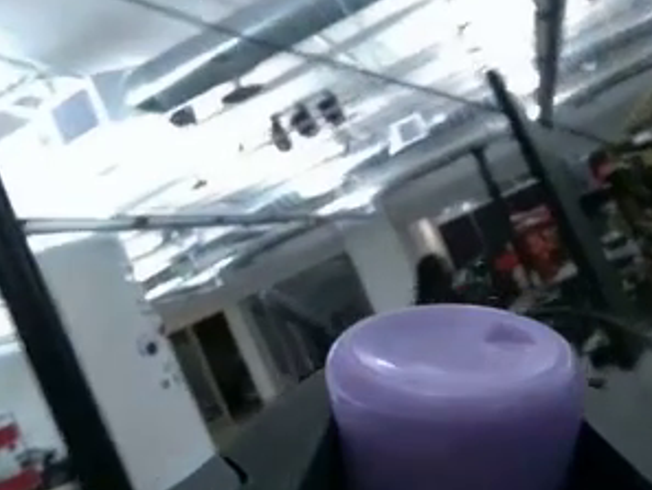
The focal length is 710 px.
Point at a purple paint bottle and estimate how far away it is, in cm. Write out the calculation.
Position in the image: (453, 374)
Edge pixels: (347, 486), (560, 486)
Apparent span = 560 - 347 = 213 px
Physical span ≈ 2.6 cm
Depth = focal length · physical span / apparent span = 710 · 2.6 / 213 = 8.7 cm
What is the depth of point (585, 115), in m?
5.124
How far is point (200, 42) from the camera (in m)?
3.607
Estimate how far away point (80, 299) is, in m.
4.192
